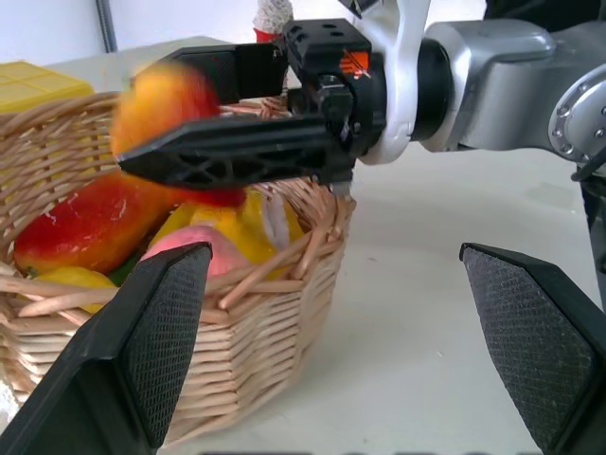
I want to know how far pixel (537, 209) is from the camera. (in centimeters) Round it.
39 cm
What's the camera's distance to pixel (357, 96)? (in centimeters) Round it.
14 cm
For this image, is pixel (573, 371) less than 5 cm away from the camera?
no
Which is at less depth: pixel (291, 51) or pixel (373, 413)?
pixel (291, 51)
How much distance separates the camera from pixel (330, 155)? (in centimeters) Round it.
14 cm
